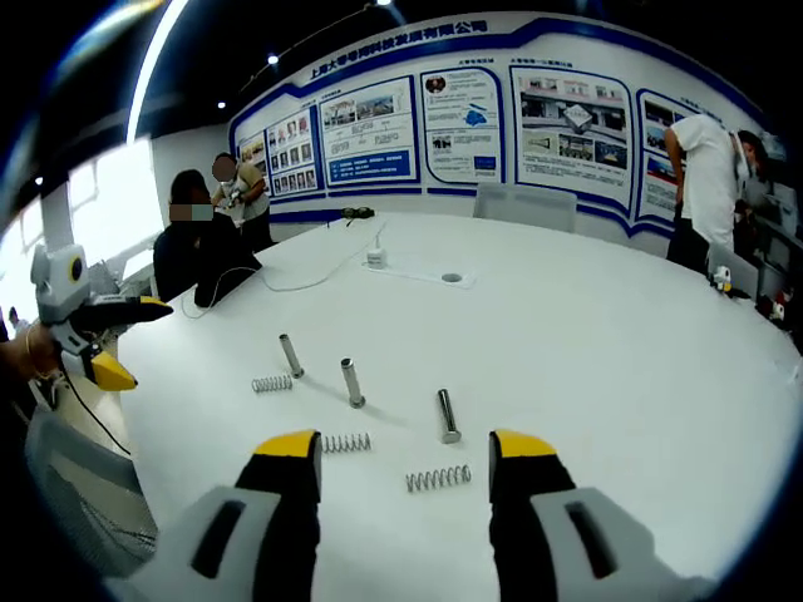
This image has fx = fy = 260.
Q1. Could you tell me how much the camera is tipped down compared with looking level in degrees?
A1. 29 degrees.

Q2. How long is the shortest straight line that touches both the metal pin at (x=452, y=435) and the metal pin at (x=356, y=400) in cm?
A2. 7.4cm.

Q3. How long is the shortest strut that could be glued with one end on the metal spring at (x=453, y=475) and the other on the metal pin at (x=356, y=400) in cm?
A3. 9.3cm.

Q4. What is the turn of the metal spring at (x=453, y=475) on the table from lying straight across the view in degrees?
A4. 3 degrees.

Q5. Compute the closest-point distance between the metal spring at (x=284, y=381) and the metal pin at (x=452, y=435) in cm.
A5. 16.9cm.

